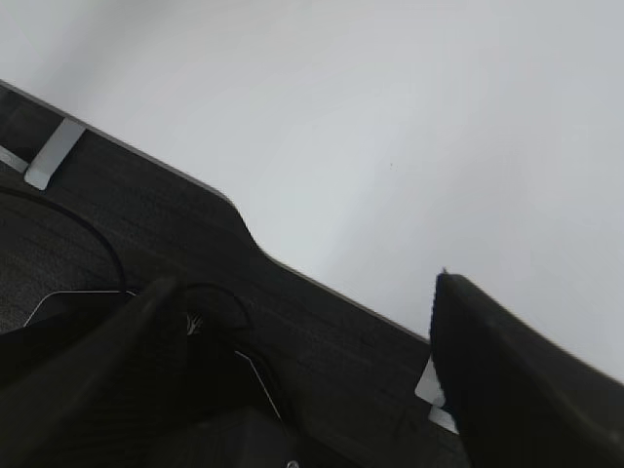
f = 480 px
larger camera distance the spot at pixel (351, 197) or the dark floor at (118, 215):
the dark floor at (118, 215)
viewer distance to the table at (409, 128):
13.5 inches
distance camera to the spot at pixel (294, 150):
13.5 inches
